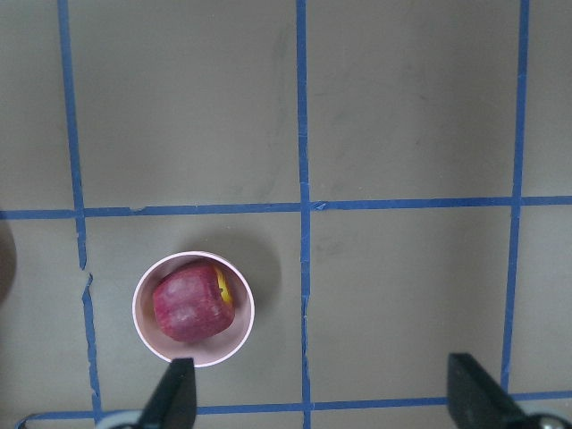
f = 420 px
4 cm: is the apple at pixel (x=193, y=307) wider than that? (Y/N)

Y

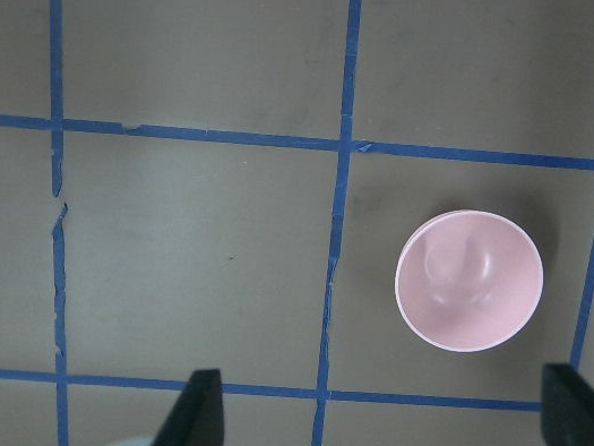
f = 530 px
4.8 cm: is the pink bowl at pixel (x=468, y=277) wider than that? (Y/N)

Y

